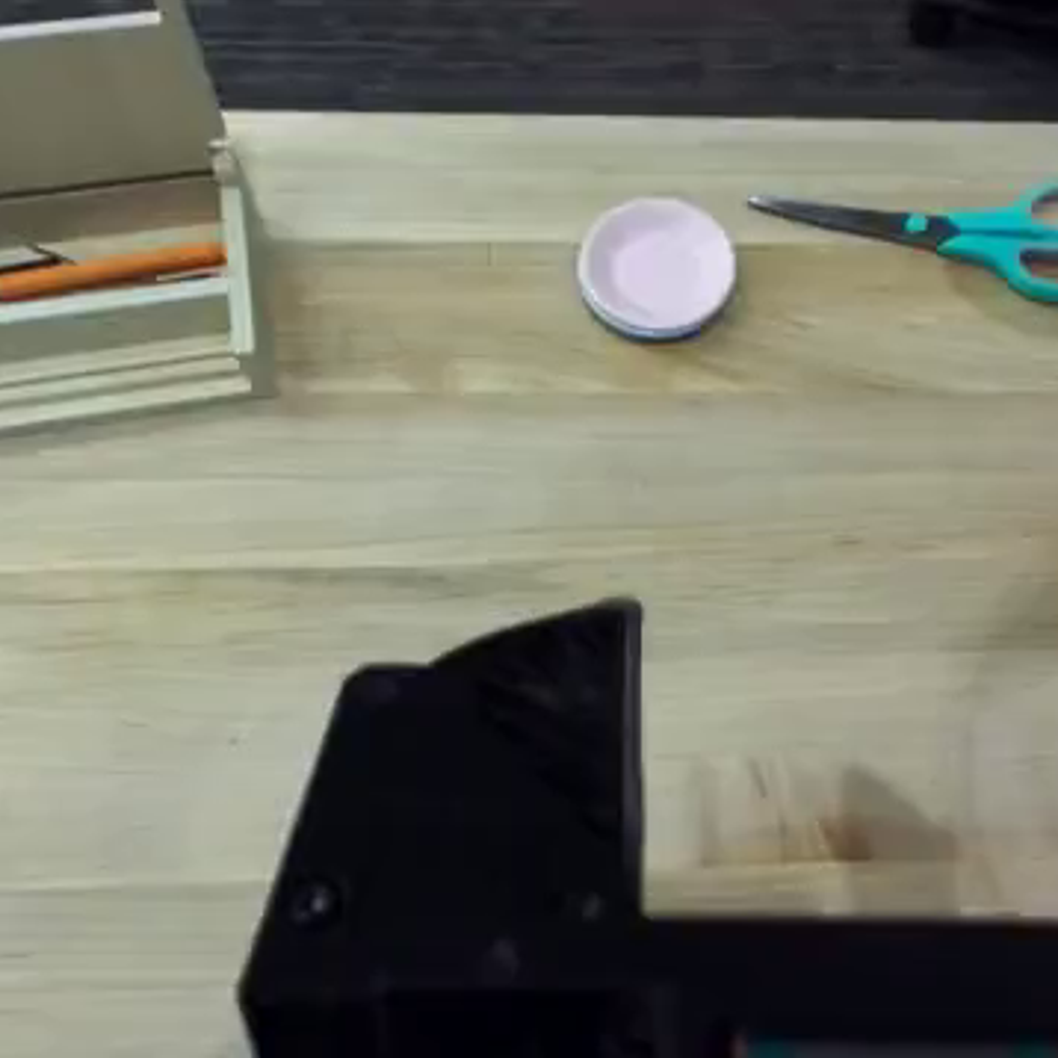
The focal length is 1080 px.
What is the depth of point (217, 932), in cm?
43.6
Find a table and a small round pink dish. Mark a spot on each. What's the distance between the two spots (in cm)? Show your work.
Table: pixel (595, 497), depth: about 52.0 cm
Small round pink dish: pixel (660, 267), depth: about 56.6 cm
Gap in the image plane: about 12.7 cm
Depth gap = 56.6 - 52.0 = 4.6 cm
Total distance = sqrt(gap in the image plane^2 + depth gap^2) = sqrt(12.7^2 + 4.6^2) = 13.5 cm
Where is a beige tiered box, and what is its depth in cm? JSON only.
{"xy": [19, 243], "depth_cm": 54.3}
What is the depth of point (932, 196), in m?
0.601
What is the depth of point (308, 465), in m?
0.519
